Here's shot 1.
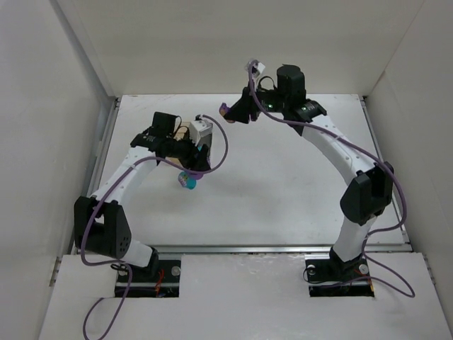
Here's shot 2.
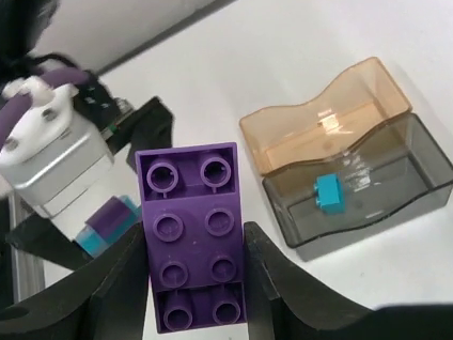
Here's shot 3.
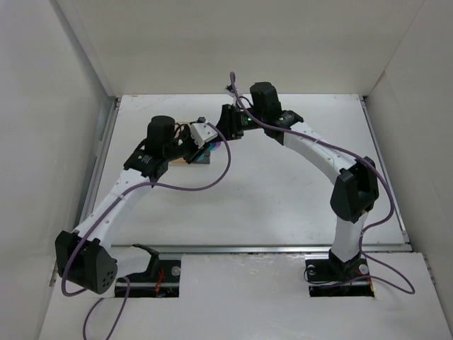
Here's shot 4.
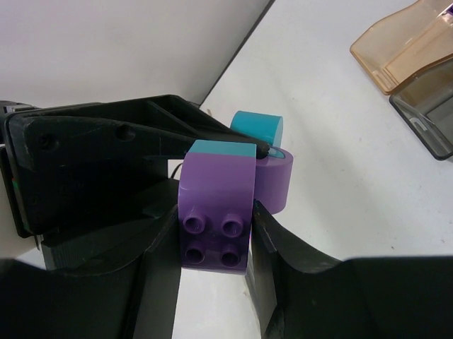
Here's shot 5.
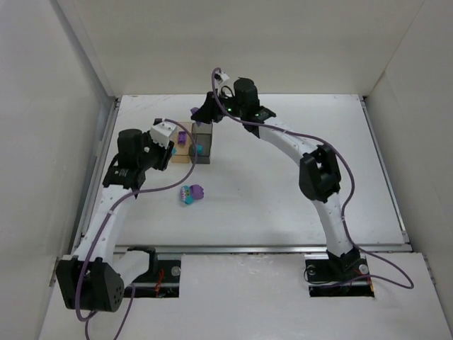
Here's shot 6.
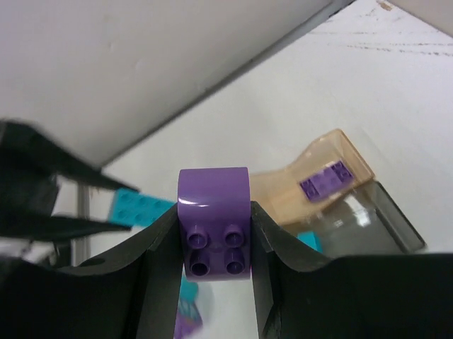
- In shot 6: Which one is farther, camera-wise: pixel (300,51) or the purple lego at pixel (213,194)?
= pixel (300,51)
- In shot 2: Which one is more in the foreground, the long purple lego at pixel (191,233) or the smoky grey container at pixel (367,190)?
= long purple lego
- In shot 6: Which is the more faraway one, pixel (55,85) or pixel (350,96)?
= pixel (55,85)
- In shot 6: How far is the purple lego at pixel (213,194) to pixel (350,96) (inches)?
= 15.2
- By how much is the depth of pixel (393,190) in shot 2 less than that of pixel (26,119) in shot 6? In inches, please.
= 5.3
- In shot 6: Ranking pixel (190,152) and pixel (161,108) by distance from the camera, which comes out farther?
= pixel (161,108)
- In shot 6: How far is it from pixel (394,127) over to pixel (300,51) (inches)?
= 9.3
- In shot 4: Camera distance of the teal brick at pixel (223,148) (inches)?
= 5.2
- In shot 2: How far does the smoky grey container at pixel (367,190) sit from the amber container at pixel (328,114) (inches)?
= 4.0
